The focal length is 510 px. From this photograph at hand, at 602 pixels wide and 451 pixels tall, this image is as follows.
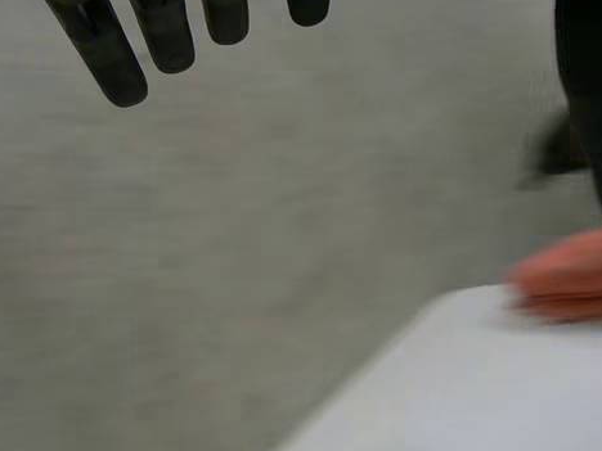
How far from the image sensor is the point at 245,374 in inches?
26.97

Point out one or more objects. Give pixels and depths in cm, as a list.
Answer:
- orange cloth [601,280]: 57.3 cm

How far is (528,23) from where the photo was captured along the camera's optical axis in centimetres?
140.3

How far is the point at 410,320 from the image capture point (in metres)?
0.884

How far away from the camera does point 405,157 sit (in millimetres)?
972

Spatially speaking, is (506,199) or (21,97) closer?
(21,97)

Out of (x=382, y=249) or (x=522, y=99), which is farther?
(x=522, y=99)

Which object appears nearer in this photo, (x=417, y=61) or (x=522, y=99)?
(x=417, y=61)

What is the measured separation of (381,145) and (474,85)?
1.278 feet

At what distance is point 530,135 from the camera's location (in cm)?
126.8

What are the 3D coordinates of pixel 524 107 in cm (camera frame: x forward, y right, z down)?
(128.1, 58.1, -30.9)

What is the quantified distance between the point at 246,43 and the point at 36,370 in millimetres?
557

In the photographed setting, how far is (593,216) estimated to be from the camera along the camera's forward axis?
1372 millimetres

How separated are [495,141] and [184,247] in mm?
815

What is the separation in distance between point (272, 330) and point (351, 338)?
0.483 ft

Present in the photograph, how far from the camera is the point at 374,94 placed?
3.159 feet

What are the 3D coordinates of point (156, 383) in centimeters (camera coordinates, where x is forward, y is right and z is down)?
(61.9, -17.4, 19.1)

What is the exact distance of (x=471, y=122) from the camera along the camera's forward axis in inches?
44.38
